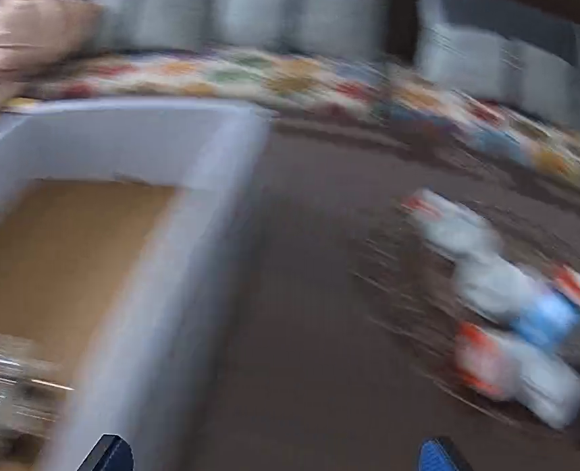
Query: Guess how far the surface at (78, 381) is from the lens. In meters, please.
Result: about 0.259 m
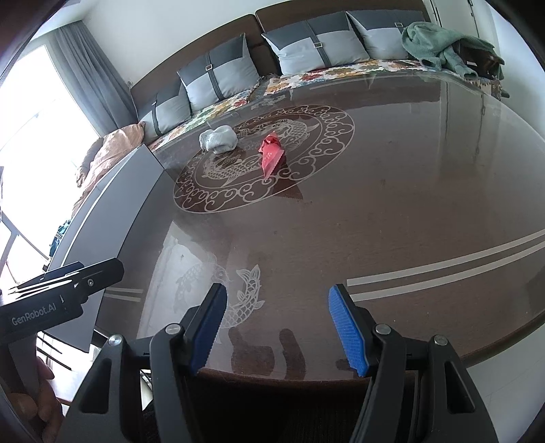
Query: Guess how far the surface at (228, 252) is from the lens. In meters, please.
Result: about 0.224 m
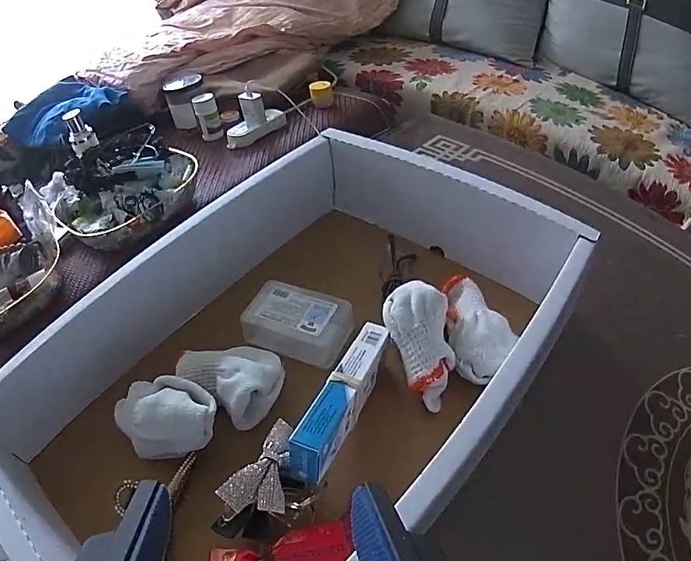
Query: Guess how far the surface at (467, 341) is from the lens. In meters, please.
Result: about 0.381 m
